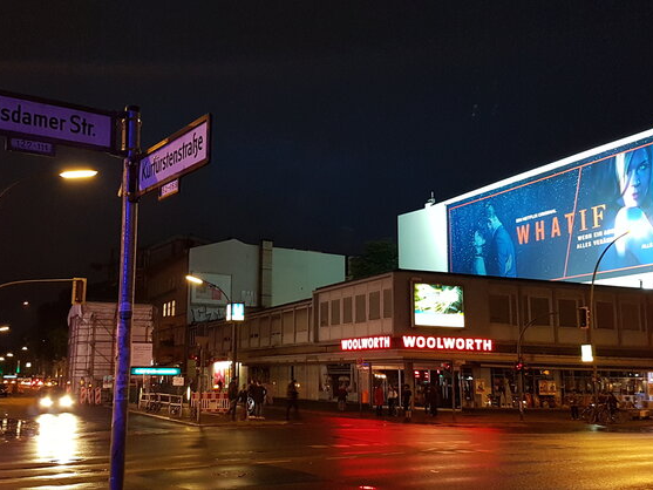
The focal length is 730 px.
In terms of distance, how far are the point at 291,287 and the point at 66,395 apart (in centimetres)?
3224

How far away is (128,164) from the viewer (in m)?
7.77

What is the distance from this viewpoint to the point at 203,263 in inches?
2769

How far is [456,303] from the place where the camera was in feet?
139

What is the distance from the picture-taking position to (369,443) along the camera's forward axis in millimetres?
21167

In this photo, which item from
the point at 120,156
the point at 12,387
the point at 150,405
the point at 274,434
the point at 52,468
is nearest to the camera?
the point at 120,156

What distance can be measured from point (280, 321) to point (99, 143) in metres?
48.7

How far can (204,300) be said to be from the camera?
70.8 m

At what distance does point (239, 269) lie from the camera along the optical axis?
71.9 metres

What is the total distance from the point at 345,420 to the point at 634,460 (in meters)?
19.4

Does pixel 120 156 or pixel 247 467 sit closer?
pixel 120 156

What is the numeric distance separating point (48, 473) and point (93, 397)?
38258 millimetres

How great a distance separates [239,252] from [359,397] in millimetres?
30567

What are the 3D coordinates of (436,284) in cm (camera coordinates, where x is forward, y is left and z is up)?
(4213, -623, -224)

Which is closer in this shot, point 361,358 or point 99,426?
point 99,426

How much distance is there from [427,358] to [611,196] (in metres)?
30.4

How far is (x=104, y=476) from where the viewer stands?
13.4 metres

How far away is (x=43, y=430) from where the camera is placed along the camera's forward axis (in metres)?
25.8

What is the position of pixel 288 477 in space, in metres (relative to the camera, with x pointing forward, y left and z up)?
(13.49, 0.70, -4.30)

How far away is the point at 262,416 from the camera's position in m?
34.4

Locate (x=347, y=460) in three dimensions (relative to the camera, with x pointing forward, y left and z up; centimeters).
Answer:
(1659, -47, -486)

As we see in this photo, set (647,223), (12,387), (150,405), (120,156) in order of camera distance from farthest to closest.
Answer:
(12,387) → (647,223) → (150,405) → (120,156)

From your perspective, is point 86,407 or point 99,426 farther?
point 86,407
